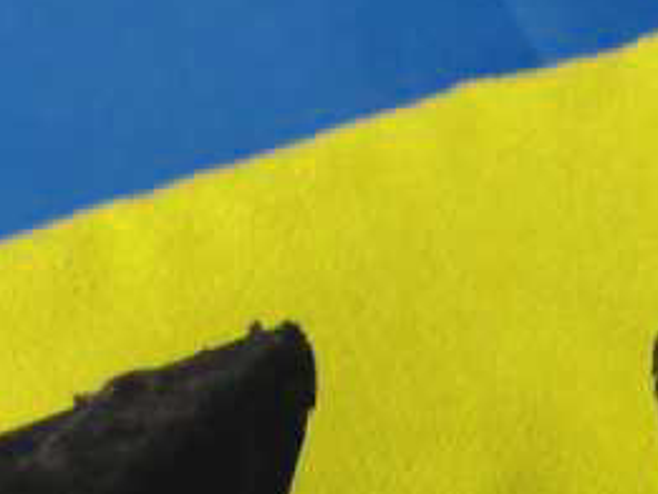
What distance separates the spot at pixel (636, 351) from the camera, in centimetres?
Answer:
Approx. 35.4 centimetres.
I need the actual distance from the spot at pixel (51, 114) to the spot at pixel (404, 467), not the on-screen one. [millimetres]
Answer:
Approx. 144 millimetres.
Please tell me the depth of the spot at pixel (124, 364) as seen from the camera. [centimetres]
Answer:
Approx. 36.4 centimetres.
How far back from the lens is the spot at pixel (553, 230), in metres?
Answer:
Approx. 0.375 metres.
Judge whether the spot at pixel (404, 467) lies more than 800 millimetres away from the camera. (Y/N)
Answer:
N.
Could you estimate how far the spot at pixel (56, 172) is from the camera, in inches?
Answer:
Approx. 16.4 inches.
